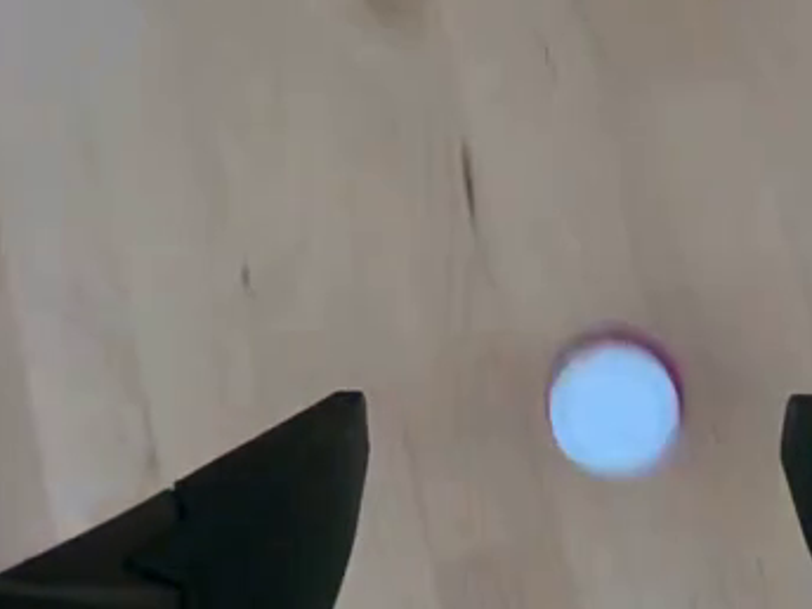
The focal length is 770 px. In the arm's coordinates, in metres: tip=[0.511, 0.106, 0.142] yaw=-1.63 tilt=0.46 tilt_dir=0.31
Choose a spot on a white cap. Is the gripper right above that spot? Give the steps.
White cap: at (612, 400)
Spot straight below the gripper: (604, 403)
Gap right in the picture ≈ 0.002 m
Gap up in the picture ≈ 0.000 m
Picture right, in the arm's axes = (cos(yaw), sin(yaw)) = (cos(-1.63), sin(-1.63)) = (-0.059, -0.998)
Picture up, in the arm's axes = (-sin(yaw), cos(yaw)) = (0.998, -0.059)
Move = gap right × picture right + gap up × picture up = 0.002 × (-0.059, -0.998) + 0.000 × (0.998, -0.059) = (0.000, -0.002) m
Target = tip + move = (0.511, 0.106) + (0.000, -0.002) = (0.511, 0.104) m
Distance to move = √(0.000² + (-0.002)²) = 0.002 m
Lined up (within 0.02 m)? 0.002 < 0.02, so yes
